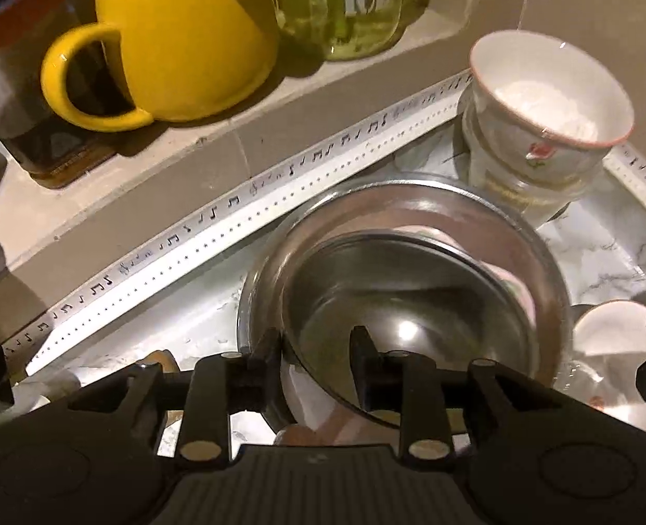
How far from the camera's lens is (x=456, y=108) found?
28.3 centimetres

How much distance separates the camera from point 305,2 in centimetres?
17.3

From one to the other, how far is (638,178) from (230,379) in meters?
0.331

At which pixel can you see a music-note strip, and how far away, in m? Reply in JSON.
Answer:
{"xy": [268, 193], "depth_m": 0.249}

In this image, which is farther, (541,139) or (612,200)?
(612,200)

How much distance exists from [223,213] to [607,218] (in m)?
0.319

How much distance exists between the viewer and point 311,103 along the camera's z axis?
21.4 cm

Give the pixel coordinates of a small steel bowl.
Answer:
[408, 313]

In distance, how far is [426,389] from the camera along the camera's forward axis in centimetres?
8.3

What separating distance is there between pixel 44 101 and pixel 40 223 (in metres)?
0.071

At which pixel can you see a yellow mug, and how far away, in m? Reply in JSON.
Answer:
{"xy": [174, 48], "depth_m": 0.145}

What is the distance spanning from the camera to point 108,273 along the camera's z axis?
216 millimetres

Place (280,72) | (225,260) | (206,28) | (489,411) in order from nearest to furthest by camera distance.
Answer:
(489,411) < (206,28) < (280,72) < (225,260)

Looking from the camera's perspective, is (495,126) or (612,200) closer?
(495,126)

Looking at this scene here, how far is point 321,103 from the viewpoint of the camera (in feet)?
0.716

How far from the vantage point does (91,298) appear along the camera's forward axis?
0.219m

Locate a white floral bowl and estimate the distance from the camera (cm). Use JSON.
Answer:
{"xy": [627, 365], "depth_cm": 21.3}

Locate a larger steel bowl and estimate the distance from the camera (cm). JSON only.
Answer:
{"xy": [517, 230], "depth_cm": 21.5}

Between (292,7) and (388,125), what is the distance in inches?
4.59

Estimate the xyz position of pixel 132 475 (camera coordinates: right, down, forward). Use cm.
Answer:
(-3.0, 3.5, 5.0)

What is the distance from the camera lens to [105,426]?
61mm

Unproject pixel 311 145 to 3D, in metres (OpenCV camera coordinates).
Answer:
(-0.007, -0.075, 0.243)
